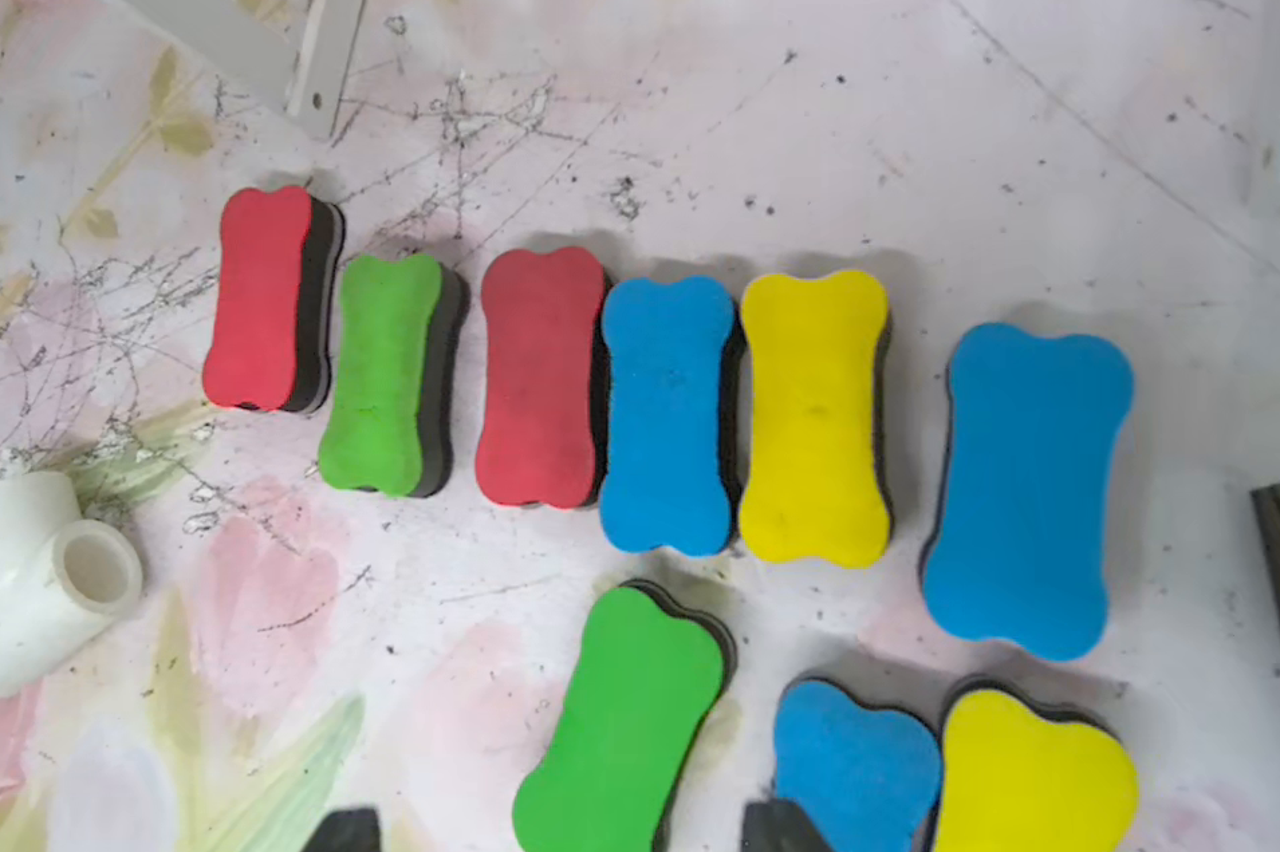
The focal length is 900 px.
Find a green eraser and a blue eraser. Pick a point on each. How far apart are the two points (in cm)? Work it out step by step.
Green eraser: at (657, 655), depth ≈ 23.5 cm
Blue eraser: at (1040, 399), depth ≈ 21.3 cm
Difference in the image plane ≈ 10.9 cm
Depth difference = 23.5 − 21.3 = 2.2 cm
Straight-line distance = √(difference in the image plane² + depth difference²) = √(10.9² + 2.2²) = 11.1 cm
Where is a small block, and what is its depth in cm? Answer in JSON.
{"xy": [1040, 773], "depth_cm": 20.1}
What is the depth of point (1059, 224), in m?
0.236
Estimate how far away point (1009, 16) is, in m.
0.249
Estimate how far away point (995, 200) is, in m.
0.242
